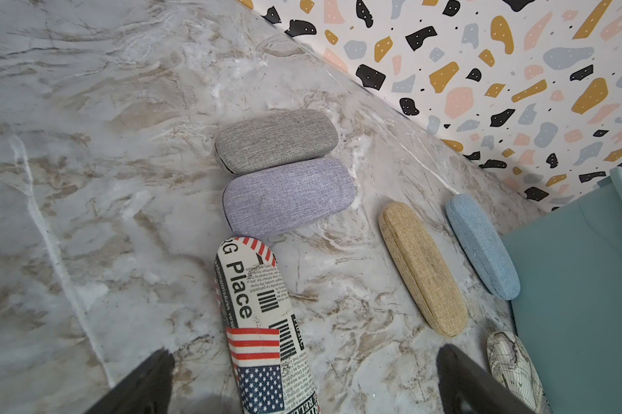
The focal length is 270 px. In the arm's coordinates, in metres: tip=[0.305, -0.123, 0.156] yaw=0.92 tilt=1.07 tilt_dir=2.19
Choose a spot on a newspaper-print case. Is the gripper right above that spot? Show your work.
Newspaper-print case: at (269, 355)
Where the gripper would land: (213, 369)
Gap right in the picture ≈ 0.033 m
Gap up in the picture ≈ 0.008 m
Picture right, in the arm's axes = (cos(yaw), sin(yaw)) = (cos(0.92), sin(0.92)) = (0.606, 0.796)
Picture up, in the arm's axes = (-sin(yaw), cos(yaw)) = (-0.796, 0.606)
Move = gap right * picture right + gap up * picture up = 0.033 * (0.606, 0.796) + 0.008 * (-0.796, 0.606) = (0.014, 0.031) m
Goal = tip + move = (0.305, -0.123) + (0.014, 0.031) = (0.319, -0.092) m
Distance to move = sqrt(0.014^2 + 0.031^2) = 0.034 m
Lined up (within 0.02 m)? 0.034 >= 0.02, so no
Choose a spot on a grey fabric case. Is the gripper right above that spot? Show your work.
Grey fabric case: at (279, 138)
Where the gripper would land: (213, 369)
Gap right in the picture ≈ 0.030 m
Gap up in the picture ≈ 0.202 m
Picture right, in the arm's axes = (cos(yaw), sin(yaw)) = (cos(0.92), sin(0.92)) = (0.606, 0.796)
Picture up, in the arm's axes = (-sin(yaw), cos(yaw)) = (-0.796, 0.606)
Move = gap right * picture right + gap up * picture up = 0.030 * (0.606, 0.796) + 0.202 * (-0.796, 0.606) = (-0.143, 0.146) m
Goal = tip + move = (0.305, -0.123) + (-0.143, 0.146) = (0.162, 0.023) m
Distance to move = sqrt((-0.143)^2 + 0.146^2) = 0.204 m
Lined up (within 0.02 m)? 0.204 >= 0.02, so no
